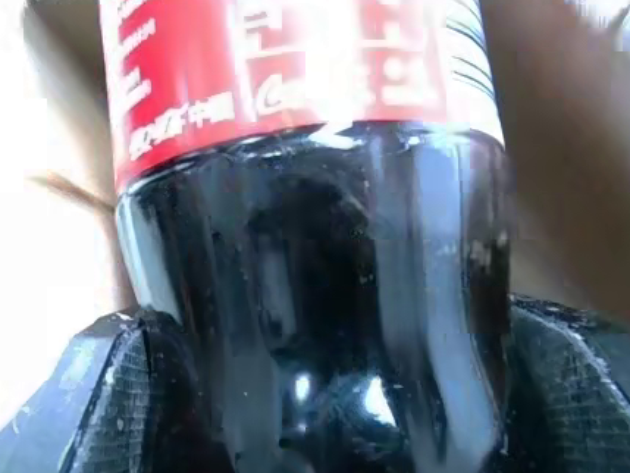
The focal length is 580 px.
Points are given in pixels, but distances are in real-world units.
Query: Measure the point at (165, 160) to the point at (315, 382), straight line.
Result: 3.3cm
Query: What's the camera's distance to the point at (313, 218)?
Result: 6.6cm
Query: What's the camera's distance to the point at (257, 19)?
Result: 6.9cm
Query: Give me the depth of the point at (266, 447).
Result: 6.8cm
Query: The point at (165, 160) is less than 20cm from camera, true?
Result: Yes
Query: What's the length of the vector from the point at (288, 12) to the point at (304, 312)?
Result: 3.5cm
